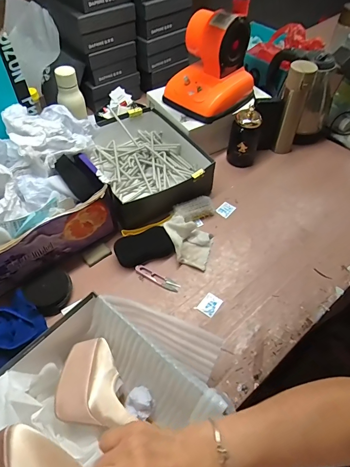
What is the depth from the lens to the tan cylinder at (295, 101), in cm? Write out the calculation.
Opposite edges: (307, 61), (276, 153)
True size across the line of sight: about 26.3 cm
Size in the image = sqrt((307 - 276)^2 + (153 - 61)^2) = 97 px
Focal length: about 320 px
Distance = focal length * true size / size in the image = 320 * 26.3 / 97 = 86.8 cm
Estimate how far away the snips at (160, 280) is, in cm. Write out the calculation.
Opposite edges: (135, 267), (178, 290)
True size across the line of sight: about 10.5 cm
Size in the image = sqrt((178 - 135)^2 + (290 - 267)^2) = 49 px
Distance = focal length * true size / size in the image = 320 * 10.5 / 49 = 68.6 cm
